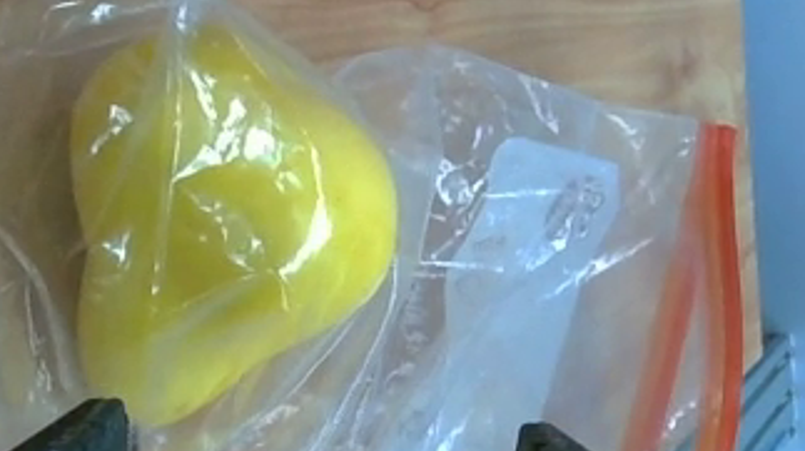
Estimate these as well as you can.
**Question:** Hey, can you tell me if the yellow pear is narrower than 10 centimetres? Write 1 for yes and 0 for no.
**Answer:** 1

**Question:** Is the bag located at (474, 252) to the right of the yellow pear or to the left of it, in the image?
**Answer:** Right

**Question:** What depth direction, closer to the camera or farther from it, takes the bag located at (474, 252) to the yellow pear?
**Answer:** Closer

